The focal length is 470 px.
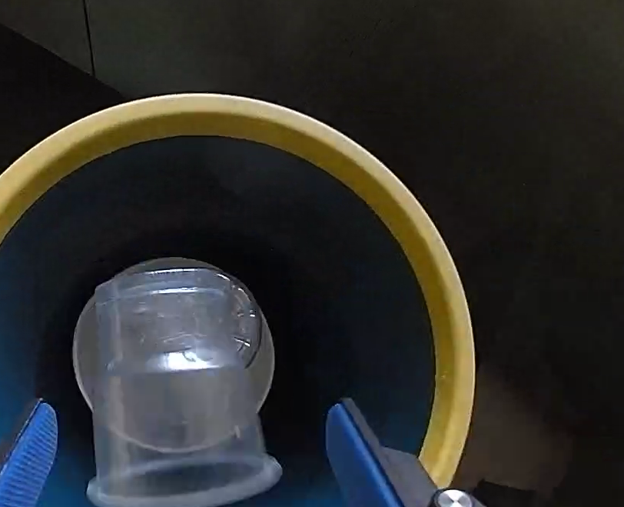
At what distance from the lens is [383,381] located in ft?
0.769

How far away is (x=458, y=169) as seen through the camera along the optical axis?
522 mm

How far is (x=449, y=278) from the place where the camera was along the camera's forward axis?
0.679 feet

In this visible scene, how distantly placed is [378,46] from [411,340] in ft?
1.051

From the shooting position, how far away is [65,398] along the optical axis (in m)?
0.242

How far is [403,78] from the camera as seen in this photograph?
454 millimetres

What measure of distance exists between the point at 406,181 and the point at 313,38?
218 millimetres

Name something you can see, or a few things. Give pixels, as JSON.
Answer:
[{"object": "clear plastic cup", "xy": [180, 394]}]

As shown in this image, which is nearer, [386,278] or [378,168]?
[378,168]

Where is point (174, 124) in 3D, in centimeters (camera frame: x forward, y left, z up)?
(18.9, 5.6, 5.5)

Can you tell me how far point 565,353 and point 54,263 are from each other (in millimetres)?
746

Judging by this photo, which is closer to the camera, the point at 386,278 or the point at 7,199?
the point at 7,199

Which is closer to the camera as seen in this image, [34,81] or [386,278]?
[386,278]

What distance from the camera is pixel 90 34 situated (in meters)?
0.649

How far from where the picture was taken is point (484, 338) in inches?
32.07

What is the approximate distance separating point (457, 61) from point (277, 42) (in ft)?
0.674

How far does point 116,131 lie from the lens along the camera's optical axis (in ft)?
0.577

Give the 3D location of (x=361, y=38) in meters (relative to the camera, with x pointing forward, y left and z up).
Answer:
(0.436, -0.059, 0.210)
